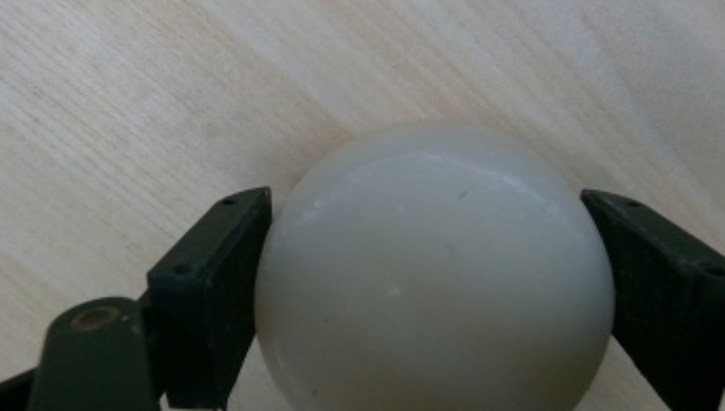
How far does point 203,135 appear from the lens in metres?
0.111

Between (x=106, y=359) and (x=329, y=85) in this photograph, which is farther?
(x=329, y=85)

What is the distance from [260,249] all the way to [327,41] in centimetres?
5.0

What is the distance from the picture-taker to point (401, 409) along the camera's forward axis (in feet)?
0.265

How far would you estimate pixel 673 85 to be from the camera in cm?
9.9

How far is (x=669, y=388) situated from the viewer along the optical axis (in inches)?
2.78

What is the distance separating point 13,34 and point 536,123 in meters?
0.124

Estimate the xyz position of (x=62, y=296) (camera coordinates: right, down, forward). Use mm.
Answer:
(-78, 24, 123)

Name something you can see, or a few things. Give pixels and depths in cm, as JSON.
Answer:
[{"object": "smooth cream-white ball", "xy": [435, 296], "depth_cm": 7.7}]

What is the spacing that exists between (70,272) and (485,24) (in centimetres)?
12.0

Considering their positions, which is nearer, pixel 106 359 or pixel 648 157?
pixel 106 359

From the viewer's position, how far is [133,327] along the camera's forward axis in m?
0.063

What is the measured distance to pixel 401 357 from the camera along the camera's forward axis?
7.9 centimetres

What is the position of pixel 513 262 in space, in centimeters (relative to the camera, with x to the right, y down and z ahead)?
(2.5, 0.9, 7.5)

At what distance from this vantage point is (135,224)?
4.60 inches

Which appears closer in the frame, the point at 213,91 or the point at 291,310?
the point at 291,310

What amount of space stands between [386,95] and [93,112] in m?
0.070

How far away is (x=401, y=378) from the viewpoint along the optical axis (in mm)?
80
